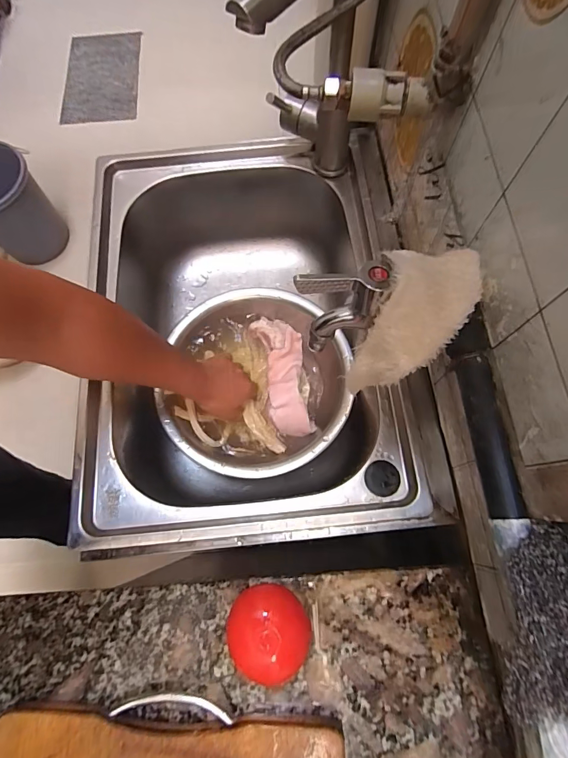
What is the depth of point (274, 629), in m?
0.330
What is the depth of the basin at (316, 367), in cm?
60.4
